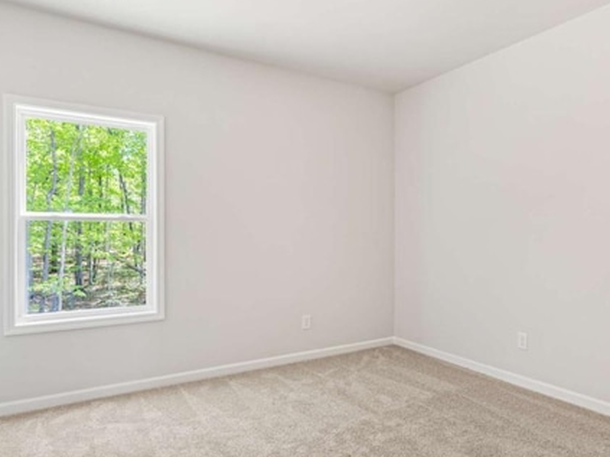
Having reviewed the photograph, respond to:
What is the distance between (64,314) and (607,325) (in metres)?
3.84

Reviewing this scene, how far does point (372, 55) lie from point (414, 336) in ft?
9.14

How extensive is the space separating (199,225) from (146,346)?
1045 mm

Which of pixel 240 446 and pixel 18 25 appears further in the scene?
pixel 18 25

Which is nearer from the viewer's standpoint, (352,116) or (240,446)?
(240,446)

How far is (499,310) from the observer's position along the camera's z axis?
3.74 meters

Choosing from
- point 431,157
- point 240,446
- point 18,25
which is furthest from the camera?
point 431,157

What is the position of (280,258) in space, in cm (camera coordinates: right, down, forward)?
(-22, 29, 438)

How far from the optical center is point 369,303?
489 centimetres

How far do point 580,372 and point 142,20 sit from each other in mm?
4049

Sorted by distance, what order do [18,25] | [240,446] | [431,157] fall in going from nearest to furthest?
[240,446], [18,25], [431,157]

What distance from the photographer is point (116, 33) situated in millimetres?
3677

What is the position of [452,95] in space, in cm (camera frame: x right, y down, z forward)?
(140, -125, 425)

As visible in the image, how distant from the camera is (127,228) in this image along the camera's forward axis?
12.5ft

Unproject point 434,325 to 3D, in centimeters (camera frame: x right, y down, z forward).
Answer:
(128, 95, 444)

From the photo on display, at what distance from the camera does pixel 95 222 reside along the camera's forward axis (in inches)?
146

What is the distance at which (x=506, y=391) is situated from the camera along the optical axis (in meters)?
3.41

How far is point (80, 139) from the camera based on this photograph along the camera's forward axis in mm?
3658

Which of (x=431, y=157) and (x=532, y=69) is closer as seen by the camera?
(x=532, y=69)

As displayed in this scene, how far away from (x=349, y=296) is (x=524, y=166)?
2.14 metres

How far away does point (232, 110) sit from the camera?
4152 millimetres

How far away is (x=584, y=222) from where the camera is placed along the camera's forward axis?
10.2 feet

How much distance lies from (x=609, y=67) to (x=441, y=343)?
271 centimetres
